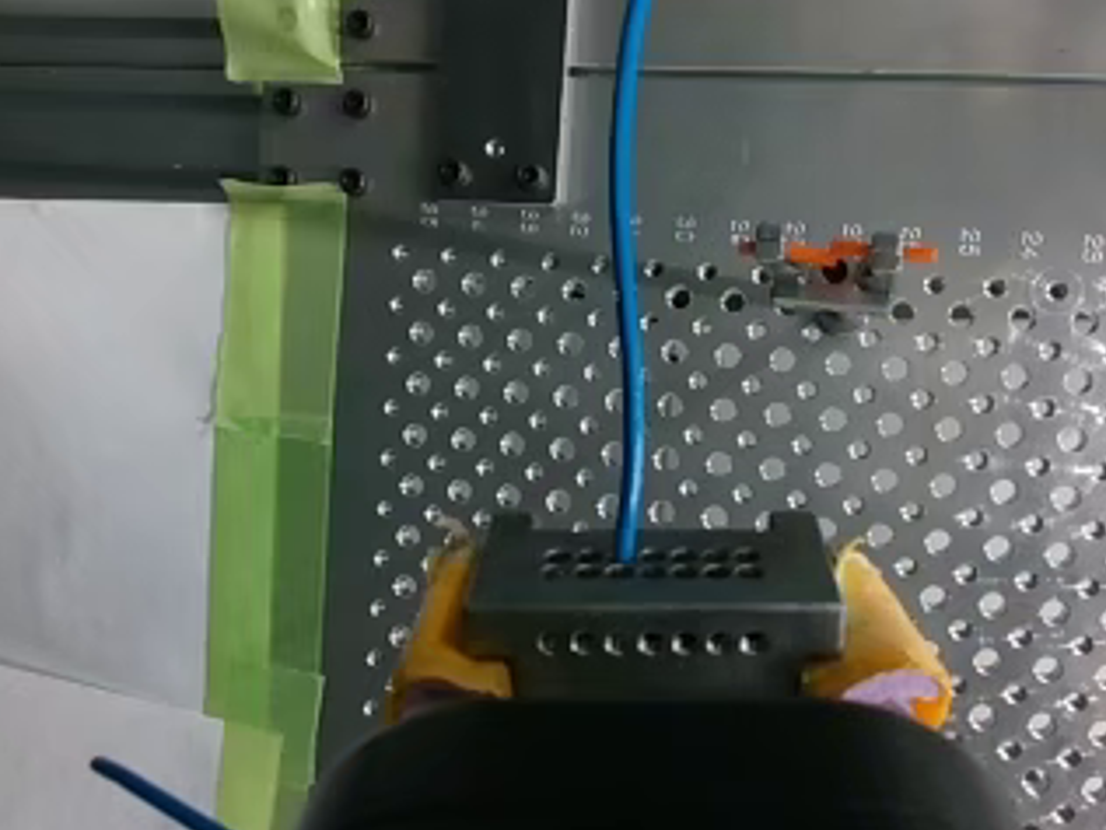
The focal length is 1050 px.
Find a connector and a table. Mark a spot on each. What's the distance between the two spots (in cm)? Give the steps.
Connector: at (652, 604), depth ≈ 11.5 cm
Table: at (1027, 523), depth ≈ 37.0 cm
Gap across the image ≈ 13.6 cm
Depth gap = 37.0 − 11.5 = 25.5 cm
Distance = √(gap across the image² + depth gap²) = √(13.6² + 25.5²) = 28.9 cm
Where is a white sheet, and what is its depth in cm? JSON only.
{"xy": [47, 432], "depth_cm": 44.6}
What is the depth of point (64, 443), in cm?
44.5
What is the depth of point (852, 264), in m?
0.228
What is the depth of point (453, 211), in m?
0.403
